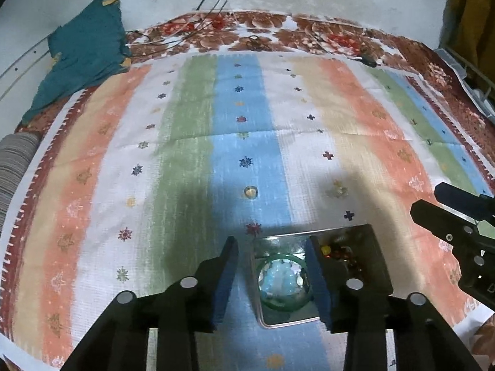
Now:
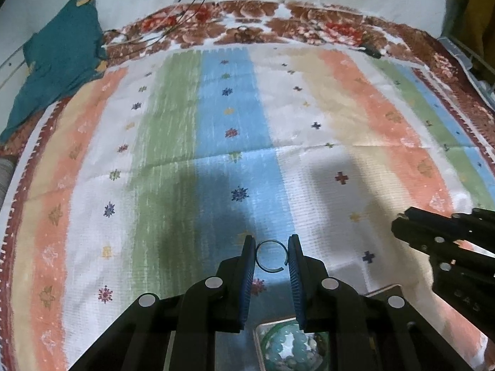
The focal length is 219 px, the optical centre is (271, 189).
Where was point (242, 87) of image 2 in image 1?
[251, 86]
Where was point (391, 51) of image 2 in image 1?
[387, 61]
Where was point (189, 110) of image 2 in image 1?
[206, 101]
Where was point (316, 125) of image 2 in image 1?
[311, 117]
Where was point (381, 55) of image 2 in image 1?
[377, 64]
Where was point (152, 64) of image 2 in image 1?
[173, 63]
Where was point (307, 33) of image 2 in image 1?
[310, 44]
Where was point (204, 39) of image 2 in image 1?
[219, 45]
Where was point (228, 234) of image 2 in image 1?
[234, 188]
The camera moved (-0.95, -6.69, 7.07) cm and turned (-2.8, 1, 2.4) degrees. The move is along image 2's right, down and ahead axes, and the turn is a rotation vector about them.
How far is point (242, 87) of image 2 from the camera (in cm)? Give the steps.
In image 1: (251, 86)
Lens distortion: too large to triangulate
Depth ≈ 40.3 cm
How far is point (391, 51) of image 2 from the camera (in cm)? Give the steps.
In image 1: (387, 61)
Lens distortion: too large to triangulate
Depth ≈ 62.7 cm
